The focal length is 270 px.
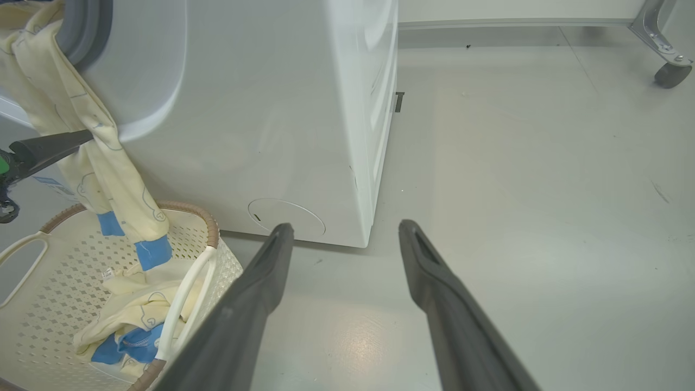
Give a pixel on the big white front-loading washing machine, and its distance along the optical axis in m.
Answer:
(260, 109), 0.213 m

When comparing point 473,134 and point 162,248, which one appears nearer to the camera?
point 162,248

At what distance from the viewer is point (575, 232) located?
396mm

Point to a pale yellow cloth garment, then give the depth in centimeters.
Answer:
(97, 163), 28.2 centimeters

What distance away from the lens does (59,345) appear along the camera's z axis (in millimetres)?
355

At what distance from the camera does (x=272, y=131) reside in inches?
9.06

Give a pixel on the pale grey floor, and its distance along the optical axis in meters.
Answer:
(516, 190), 0.454 meters

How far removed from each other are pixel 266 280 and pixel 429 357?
0.329 meters

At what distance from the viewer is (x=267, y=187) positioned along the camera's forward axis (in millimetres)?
308

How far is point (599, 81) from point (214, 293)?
0.884 m

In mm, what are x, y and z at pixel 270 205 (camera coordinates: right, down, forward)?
(-99, 13, 343)

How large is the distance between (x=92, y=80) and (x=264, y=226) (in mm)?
260

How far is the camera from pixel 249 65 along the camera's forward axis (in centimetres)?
18.2

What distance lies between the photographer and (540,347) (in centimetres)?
31.3

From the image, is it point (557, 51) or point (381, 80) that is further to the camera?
point (557, 51)

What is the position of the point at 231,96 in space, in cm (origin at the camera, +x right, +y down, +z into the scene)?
(-9.2, -7.7, 20.8)

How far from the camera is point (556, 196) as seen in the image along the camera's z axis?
437mm

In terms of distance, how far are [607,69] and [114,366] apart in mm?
1130

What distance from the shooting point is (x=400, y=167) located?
0.520 m

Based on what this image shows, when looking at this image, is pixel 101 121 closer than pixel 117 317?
Yes
